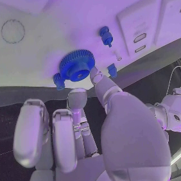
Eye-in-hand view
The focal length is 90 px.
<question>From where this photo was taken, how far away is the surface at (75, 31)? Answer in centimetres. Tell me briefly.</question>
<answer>9.3 cm or so.</answer>
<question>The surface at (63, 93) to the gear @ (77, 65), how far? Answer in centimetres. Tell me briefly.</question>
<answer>They're about 14.9 cm apart.</answer>
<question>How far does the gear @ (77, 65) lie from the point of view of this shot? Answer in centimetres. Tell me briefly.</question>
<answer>About 12.8 cm from the camera.</answer>
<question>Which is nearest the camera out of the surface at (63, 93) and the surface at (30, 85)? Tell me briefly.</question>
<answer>The surface at (30, 85) is nearer.</answer>
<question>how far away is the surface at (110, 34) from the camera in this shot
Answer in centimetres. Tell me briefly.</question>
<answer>Depth: 9.9 cm.</answer>
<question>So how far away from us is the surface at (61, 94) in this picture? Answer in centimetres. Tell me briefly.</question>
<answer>25.9 cm or so.</answer>
